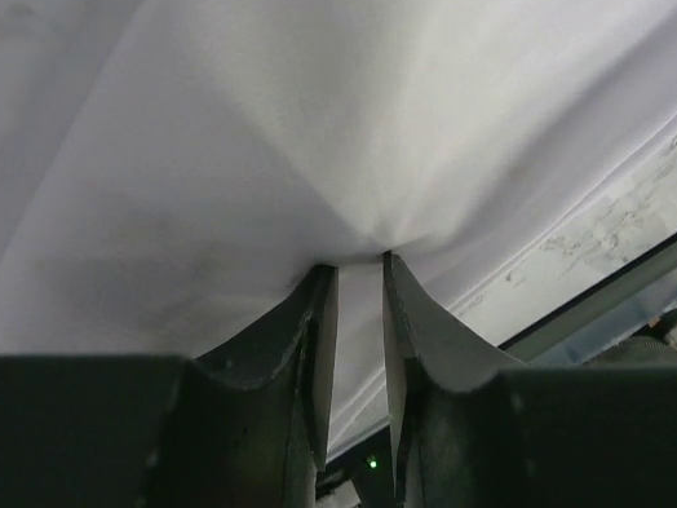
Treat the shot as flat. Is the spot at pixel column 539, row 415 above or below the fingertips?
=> below
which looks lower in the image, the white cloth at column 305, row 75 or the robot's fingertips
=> the robot's fingertips
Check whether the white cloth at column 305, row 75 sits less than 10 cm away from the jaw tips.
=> yes
